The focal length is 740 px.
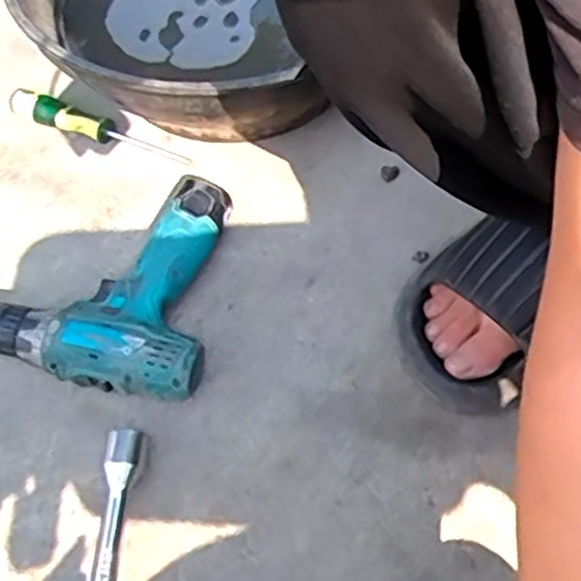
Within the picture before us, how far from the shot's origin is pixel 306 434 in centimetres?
55.0

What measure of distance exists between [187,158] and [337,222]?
157 millimetres

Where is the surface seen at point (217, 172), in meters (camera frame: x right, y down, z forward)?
(-0.066, -0.107, 0.673)

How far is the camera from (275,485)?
1.750 feet

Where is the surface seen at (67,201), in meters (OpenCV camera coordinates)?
(-0.199, -0.079, 0.659)

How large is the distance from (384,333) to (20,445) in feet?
0.942

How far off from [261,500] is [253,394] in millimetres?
81

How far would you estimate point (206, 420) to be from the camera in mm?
560

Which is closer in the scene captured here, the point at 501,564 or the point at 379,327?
the point at 501,564

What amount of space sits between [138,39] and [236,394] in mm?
339

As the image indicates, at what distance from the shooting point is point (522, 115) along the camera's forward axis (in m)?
0.258

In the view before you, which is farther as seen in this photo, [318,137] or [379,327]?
[318,137]

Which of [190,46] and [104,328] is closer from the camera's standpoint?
[104,328]

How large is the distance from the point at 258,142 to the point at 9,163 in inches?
9.16

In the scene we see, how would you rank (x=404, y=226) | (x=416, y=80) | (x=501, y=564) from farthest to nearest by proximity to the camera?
1. (x=404, y=226)
2. (x=501, y=564)
3. (x=416, y=80)

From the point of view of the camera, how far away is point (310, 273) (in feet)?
2.031

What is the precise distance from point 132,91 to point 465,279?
29.4cm

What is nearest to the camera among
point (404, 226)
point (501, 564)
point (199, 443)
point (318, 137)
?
point (501, 564)

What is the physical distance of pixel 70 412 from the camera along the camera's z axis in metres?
0.567

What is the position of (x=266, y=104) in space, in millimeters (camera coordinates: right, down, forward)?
(-20, -151, 600)

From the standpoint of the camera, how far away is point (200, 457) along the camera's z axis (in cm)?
54.7

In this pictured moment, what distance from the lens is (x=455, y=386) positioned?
0.537 m

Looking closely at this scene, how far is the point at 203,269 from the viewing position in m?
0.609
